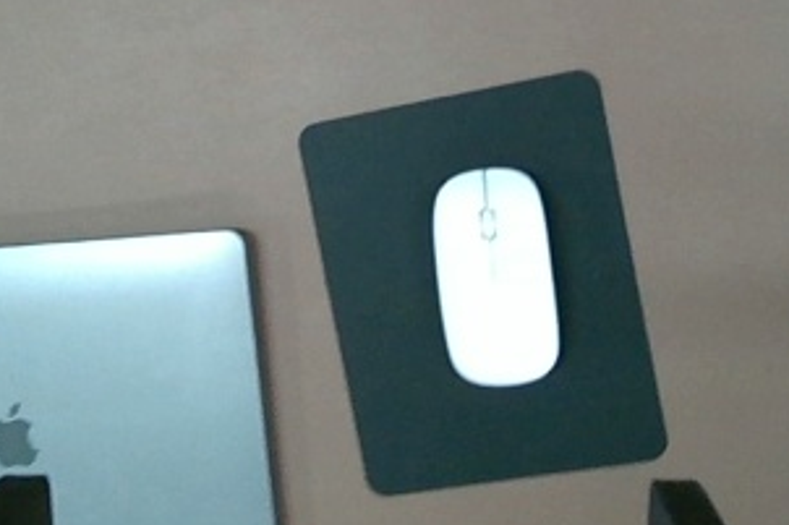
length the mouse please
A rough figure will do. 114 mm
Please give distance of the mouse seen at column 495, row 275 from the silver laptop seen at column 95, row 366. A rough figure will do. 233 mm
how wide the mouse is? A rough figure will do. 57 mm
